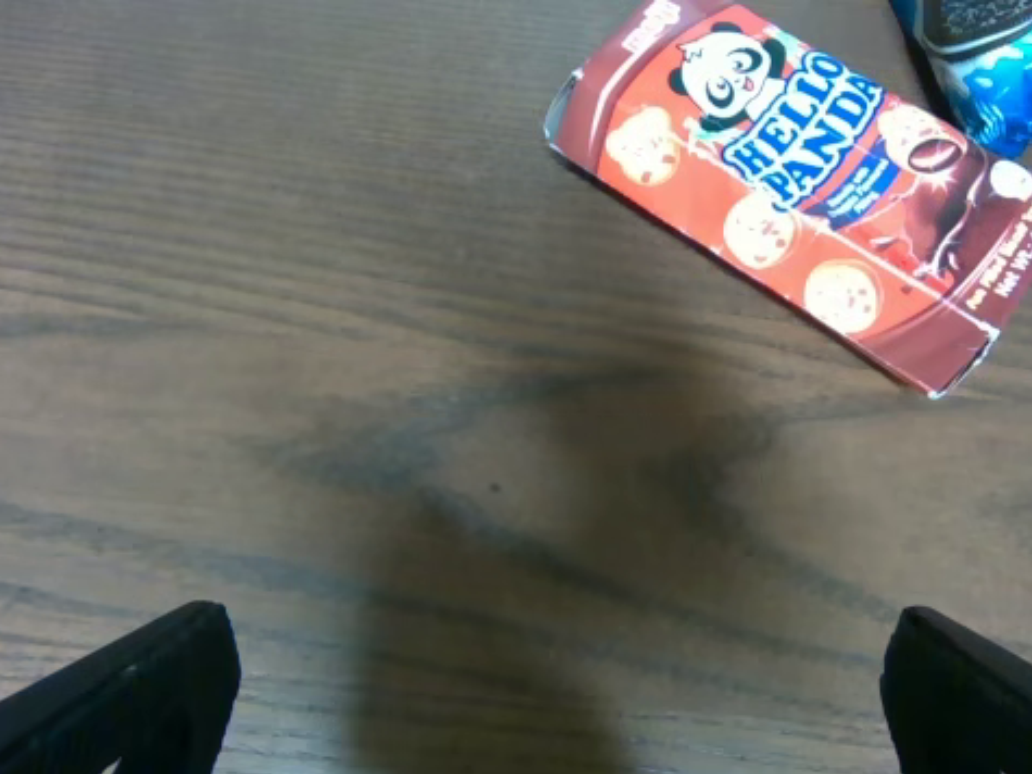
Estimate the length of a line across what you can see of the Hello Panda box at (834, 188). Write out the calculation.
Actual size ≈ 13.7 cm
Opposite edges: (604, 44), (1015, 301)
Size in the image = √((1015 − 604)² + (301 − 44)²) = 485 px
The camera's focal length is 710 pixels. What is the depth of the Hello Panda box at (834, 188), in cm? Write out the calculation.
Depth = focal length × actual size ÷ size in the image = 710 × 13.7 ÷ 485 = 20.1 cm
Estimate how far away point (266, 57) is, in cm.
25.6
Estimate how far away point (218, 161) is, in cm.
23.9
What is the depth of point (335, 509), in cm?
19.8
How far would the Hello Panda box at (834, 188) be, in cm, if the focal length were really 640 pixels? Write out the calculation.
Depth = focal length × actual size ÷ size in the image = 640 × 13.7 ÷ 485 = 18.1 cm
